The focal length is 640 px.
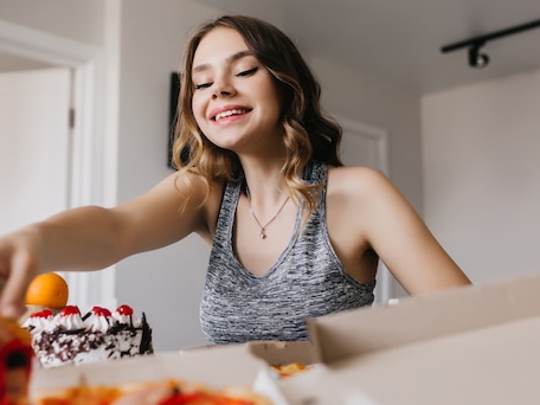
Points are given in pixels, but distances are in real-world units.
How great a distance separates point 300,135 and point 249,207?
18 cm

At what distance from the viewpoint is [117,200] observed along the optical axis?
2.92 meters

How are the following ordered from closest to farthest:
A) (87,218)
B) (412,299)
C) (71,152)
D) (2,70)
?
1. (412,299)
2. (87,218)
3. (71,152)
4. (2,70)

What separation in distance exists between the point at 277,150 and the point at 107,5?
2.22 metres

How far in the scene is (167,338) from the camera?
3076mm

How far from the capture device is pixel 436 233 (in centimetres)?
502

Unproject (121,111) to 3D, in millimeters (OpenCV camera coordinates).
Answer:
(-697, -425, 2984)

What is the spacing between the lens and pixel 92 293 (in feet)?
9.35

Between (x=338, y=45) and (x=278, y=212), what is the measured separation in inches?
120

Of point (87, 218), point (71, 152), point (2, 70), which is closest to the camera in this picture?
point (87, 218)

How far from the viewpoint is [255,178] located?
4.05 feet

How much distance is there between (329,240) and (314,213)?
59 millimetres

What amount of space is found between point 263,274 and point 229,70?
0.36 meters

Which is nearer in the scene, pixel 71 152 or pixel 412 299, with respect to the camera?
pixel 412 299

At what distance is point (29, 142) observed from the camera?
10.1 feet

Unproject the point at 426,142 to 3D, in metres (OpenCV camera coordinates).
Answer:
(1.25, -0.48, 5.13)

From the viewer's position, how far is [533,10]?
3.60 m

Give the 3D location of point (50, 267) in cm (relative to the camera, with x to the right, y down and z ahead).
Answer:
(-23, 7, 65)

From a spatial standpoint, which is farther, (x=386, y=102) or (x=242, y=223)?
(x=386, y=102)

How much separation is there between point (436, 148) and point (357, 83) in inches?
38.8

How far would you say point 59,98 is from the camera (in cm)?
303

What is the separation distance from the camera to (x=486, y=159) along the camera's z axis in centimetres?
484

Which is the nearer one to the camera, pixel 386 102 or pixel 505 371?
pixel 505 371
